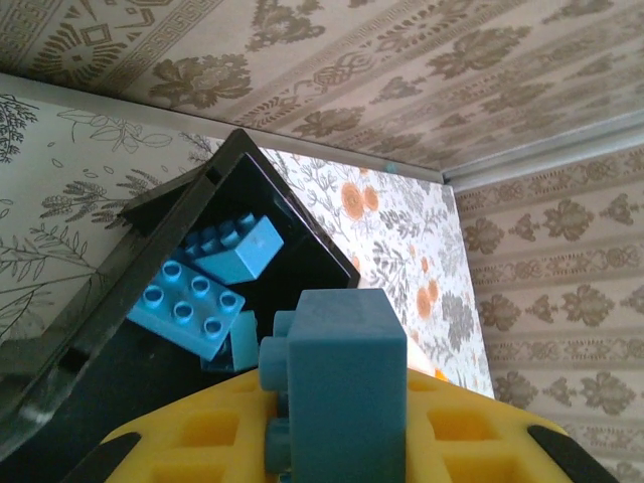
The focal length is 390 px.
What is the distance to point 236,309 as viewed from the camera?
20.3 centimetres

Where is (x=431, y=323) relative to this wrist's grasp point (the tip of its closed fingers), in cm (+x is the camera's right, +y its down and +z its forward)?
(13.7, 7.3, 42.1)

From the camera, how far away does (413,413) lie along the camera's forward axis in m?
0.069

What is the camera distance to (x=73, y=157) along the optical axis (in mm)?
201

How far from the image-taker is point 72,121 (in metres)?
0.204

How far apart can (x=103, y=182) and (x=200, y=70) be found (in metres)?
0.089

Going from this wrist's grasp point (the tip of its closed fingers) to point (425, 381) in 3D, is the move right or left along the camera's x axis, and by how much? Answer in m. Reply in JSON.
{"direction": "right", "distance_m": 0.019}

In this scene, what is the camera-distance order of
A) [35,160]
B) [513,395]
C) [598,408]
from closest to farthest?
[35,160] → [598,408] → [513,395]

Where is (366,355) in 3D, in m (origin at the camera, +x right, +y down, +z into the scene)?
(0.007, 0.018, 0.062)

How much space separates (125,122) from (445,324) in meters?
0.470

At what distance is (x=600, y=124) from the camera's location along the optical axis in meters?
0.571

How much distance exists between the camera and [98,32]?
18.8cm

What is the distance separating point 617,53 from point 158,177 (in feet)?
1.275

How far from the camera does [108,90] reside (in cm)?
23.7

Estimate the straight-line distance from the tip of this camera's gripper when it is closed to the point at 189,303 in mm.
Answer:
120

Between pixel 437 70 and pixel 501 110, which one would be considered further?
pixel 501 110

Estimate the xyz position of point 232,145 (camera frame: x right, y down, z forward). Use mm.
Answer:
(-43, -45, 184)

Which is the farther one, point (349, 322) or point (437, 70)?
point (437, 70)

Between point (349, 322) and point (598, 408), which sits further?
point (598, 408)

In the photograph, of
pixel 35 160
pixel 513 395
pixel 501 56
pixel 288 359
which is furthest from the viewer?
pixel 513 395

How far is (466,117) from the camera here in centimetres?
43.2

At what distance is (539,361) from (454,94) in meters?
0.526

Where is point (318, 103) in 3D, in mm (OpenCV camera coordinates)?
(-6, -113, 319)

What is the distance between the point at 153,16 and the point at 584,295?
694 millimetres

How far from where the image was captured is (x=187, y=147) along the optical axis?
260 millimetres

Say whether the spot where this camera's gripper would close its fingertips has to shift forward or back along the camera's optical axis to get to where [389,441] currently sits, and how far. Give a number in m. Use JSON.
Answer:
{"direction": "back", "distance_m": 0.030}

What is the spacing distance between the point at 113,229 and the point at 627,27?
38.0 centimetres
